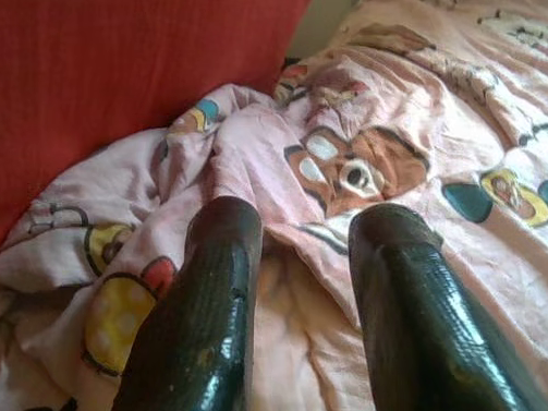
deeper object, the point at (50, 249) vs the blanket at (379, 157) = the blanket at (379, 157)
the point at (320, 133)-the point at (323, 330) closer to camera = the point at (323, 330)
the blanket at (379, 157) to the point at (320, 133) straight line = 0.091 m
